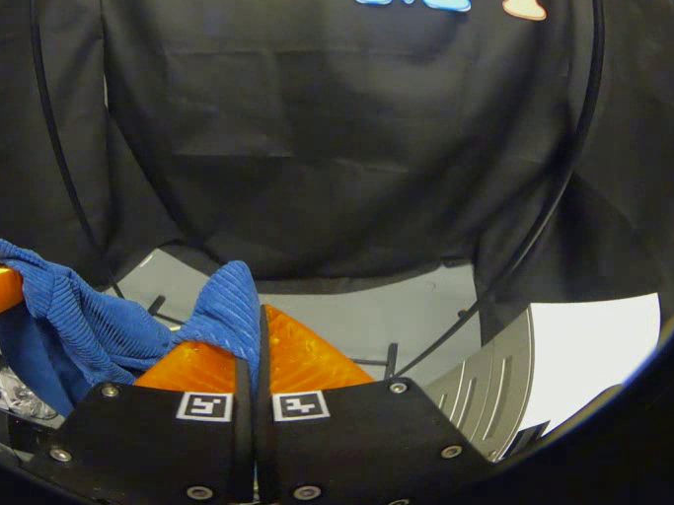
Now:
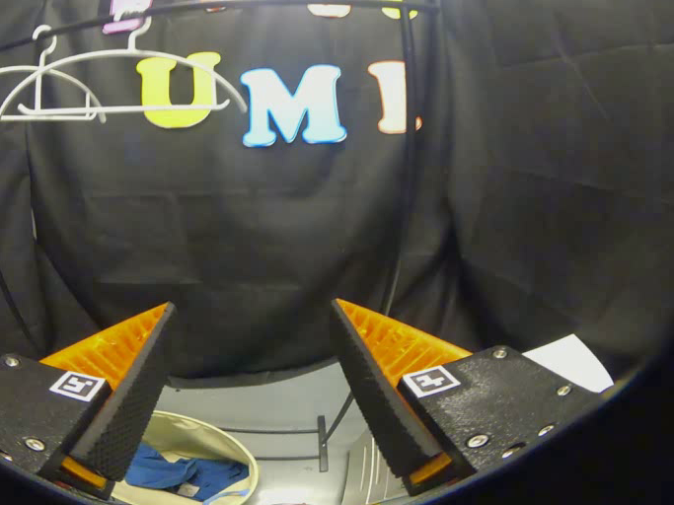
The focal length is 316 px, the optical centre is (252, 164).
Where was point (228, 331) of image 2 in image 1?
[316, 218]
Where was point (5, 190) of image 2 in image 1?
[74, 53]
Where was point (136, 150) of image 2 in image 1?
[228, 8]
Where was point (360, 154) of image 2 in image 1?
[484, 30]
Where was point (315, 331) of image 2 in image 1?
[406, 235]
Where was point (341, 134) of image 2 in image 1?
[465, 4]
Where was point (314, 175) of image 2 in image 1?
[435, 40]
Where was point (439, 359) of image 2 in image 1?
on the gripper
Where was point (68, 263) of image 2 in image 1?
[141, 136]
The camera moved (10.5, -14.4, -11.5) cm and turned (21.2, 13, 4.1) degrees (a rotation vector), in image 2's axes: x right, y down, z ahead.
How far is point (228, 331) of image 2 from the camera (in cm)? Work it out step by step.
Same point in image 1: (316, 218)
Lens distortion: too large to triangulate
Depth by eye ≈ 99.3 cm
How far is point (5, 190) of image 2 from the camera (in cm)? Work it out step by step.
Same point in image 1: (74, 53)
Lens distortion: too large to triangulate
Depth by eye ≈ 85.1 cm
